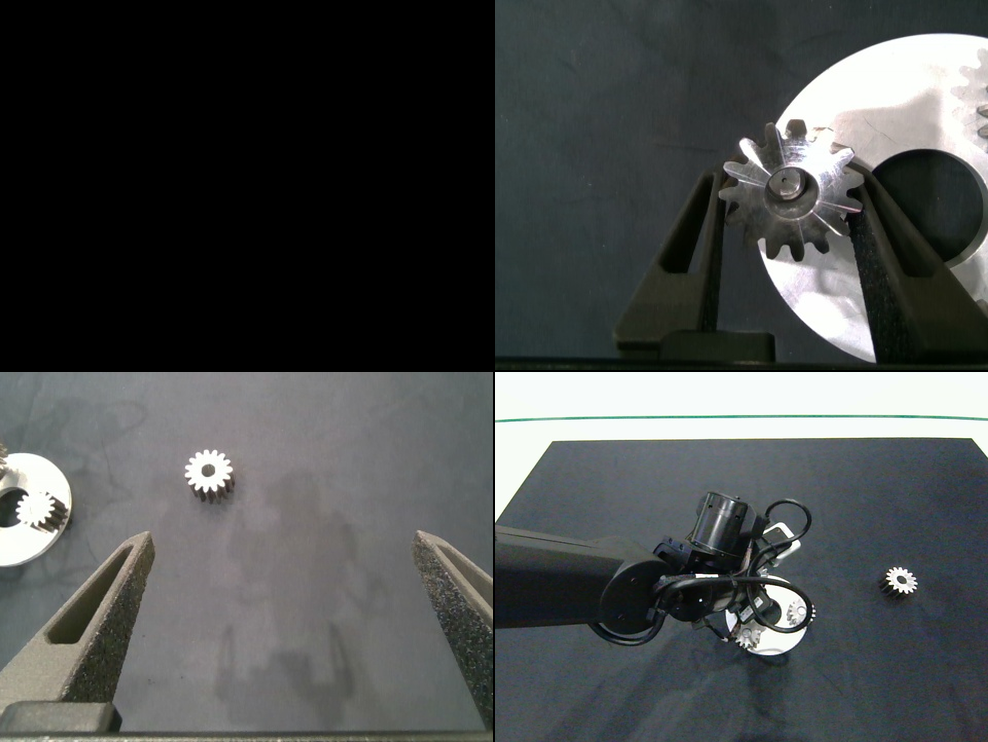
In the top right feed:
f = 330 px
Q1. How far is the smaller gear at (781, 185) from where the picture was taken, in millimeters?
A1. The camera is 106 mm from the smaller gear at (781, 185).

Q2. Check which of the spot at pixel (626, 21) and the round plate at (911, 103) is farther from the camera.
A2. It's the spot at pixel (626, 21).

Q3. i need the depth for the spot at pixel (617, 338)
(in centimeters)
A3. Estimated at 6.6 cm.

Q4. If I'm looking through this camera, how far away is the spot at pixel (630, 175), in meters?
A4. Roughly 0.165 m.

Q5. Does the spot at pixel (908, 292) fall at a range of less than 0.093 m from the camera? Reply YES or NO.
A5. YES

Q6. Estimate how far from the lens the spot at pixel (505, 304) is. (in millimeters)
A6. It's roughly 195 mm from the lens.

